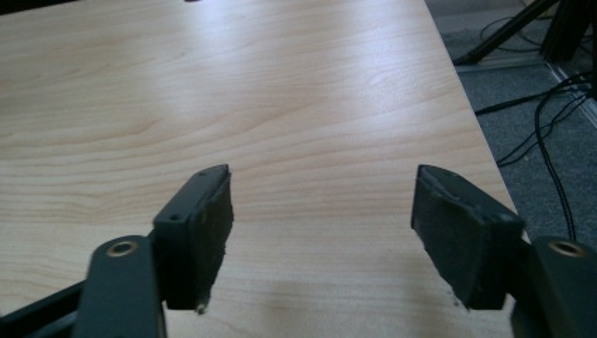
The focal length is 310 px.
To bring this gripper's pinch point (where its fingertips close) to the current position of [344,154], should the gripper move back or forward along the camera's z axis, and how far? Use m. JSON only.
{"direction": "forward", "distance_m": 0.051}

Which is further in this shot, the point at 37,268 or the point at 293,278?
the point at 37,268

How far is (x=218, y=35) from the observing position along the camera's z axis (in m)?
0.30

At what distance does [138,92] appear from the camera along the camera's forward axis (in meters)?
0.25

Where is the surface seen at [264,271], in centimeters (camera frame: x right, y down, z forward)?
(-1.4, 4.3, 12.9)

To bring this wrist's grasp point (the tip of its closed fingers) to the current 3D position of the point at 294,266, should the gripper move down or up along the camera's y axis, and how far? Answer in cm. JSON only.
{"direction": "down", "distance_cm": 3.4}

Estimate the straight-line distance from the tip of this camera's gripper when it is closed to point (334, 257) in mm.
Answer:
34

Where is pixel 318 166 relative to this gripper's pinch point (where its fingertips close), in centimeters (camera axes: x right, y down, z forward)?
(0.2, -0.7, 4.9)

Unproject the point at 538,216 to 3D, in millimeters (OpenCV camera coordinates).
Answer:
(653, 129, 823)

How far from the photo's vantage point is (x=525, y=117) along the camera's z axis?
3.462ft

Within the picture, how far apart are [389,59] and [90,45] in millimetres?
335

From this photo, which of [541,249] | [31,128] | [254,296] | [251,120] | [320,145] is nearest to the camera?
[541,249]

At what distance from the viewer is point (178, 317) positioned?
122 millimetres

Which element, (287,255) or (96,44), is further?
(96,44)

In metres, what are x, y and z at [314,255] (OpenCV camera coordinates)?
(0.007, 0.037, 0.129)

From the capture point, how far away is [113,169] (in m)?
0.19

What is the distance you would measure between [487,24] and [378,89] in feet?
5.51

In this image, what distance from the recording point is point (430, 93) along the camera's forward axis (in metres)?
0.18

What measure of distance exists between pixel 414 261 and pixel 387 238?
13 mm

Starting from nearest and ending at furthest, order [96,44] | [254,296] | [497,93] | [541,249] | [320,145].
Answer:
1. [541,249]
2. [254,296]
3. [320,145]
4. [96,44]
5. [497,93]

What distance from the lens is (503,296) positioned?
0.07 metres

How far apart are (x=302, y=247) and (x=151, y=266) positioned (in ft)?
0.26

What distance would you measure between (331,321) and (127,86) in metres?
0.25

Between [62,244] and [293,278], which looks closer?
[293,278]

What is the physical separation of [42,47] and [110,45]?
11.9cm

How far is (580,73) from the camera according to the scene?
1.12m

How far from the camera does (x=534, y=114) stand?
1055mm
